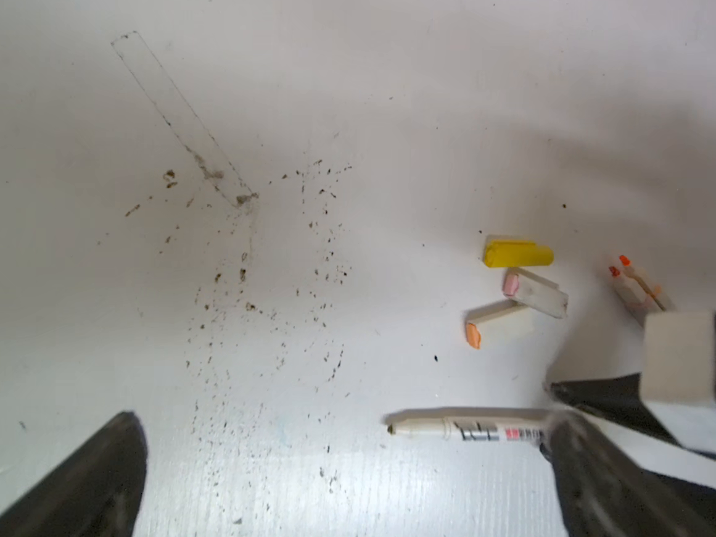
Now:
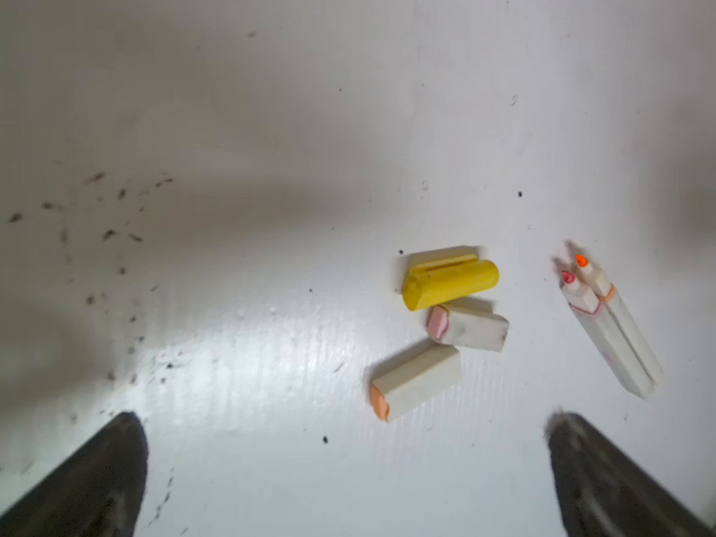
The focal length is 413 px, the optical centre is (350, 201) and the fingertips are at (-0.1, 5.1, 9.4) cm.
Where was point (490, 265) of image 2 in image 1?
[547, 249]
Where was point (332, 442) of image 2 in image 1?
[440, 361]
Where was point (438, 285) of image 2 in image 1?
[507, 253]
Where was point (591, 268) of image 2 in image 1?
[635, 267]
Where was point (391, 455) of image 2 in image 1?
[483, 375]
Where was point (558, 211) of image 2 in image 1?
[598, 224]
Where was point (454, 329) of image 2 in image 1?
[523, 288]
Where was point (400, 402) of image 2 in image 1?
[488, 335]
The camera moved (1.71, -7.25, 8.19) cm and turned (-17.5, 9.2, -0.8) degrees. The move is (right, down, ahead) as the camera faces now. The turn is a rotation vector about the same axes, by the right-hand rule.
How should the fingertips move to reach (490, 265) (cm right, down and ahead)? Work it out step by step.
In image 1: (547, 249)
Lens distortion: small
Without the rotation = (547, 249) rotated by (17.5, -9.2, 0.8) degrees = (472, 125)
Shift in y = 125 - 265 = -140 px
Pixels from centre = 125 - 201 = -76 px
Depth = (focal length * move down - pixels from centre * move ahead) / shift = (413 * (-7.25) - (-76) * 8.19) / (-140) = (-2994.25 - (-622.44)) / (-140) = -2371.81 / (-140) = 16.9 cm
Right of the camera ~ 5.8 cm
Down from the camera ~ 2.4 cm
From the fingertips = (right, down, depth) - fingertips = (5.8, 2.4, 16.9) - (-0.1, 5.1, 9.4) = (5.9, -2.7, 7.5) cm
Is that point where the fingertips would close? no
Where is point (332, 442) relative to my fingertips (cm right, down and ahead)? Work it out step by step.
In image 1: (440, 361)
Lens distortion: small
Without the rotation = (440, 361) rotated by (17.5, -9.2, 0.8) degrees = (367, 226)
Shift in y = 226 - 442 = -216 px
Pixels from centre = 226 - 201 = 25 px
Depth = (focal length * move down - pixels from centre * move ahead) / shift = (413 * (-7.25) - 25 * 8.19) / (-216) = (-2994.25 - 204.75) / (-216) = -3199 / (-216) = 14.8 cm
Right of the camera ~ -0.7 cm
Down from the camera ~ 8.1 cm
From the fingertips = (right, down, depth) - fingertips = (-0.7, 8.1, 14.8) - (-0.1, 5.1, 9.4) = (-0.6, 3.0, 5.4) cm
Is that point where the fingertips would close? no
